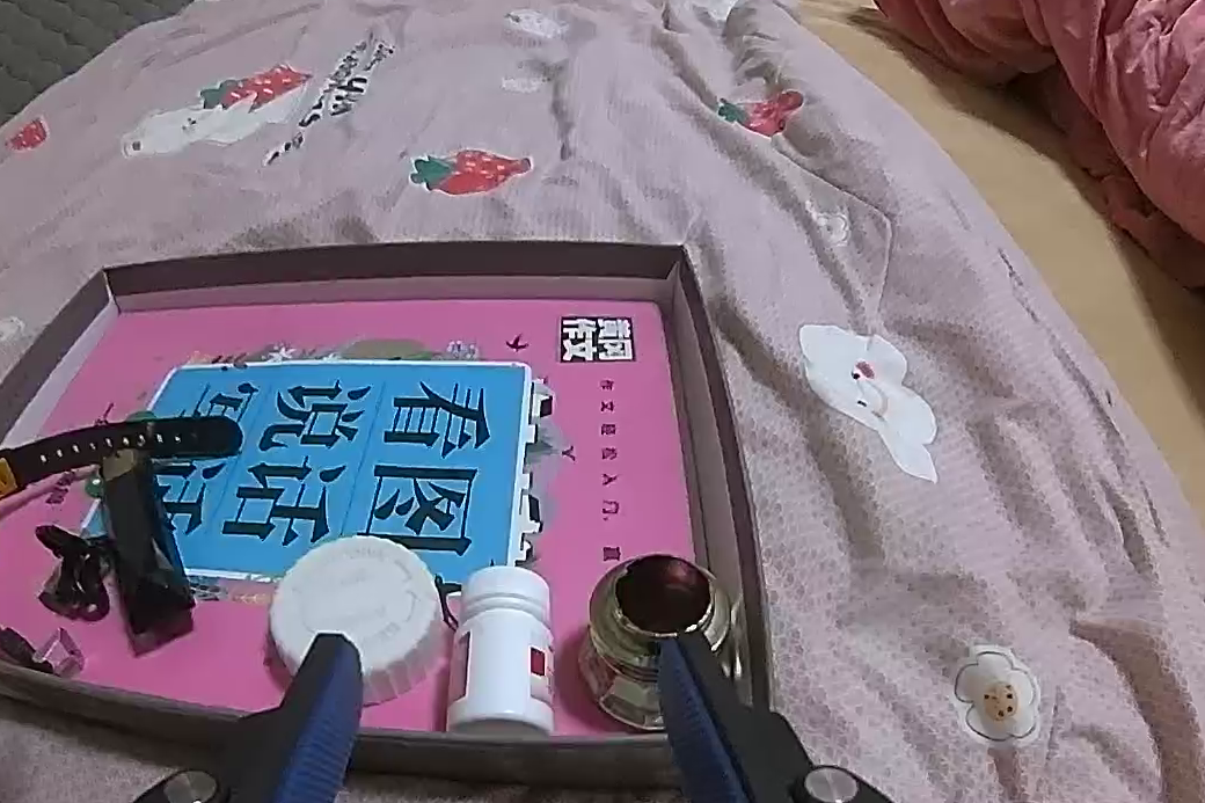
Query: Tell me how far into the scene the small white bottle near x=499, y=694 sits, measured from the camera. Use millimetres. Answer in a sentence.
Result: The camera is separated from the small white bottle near x=499, y=694 by 164 mm.
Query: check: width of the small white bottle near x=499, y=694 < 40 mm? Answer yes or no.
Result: yes
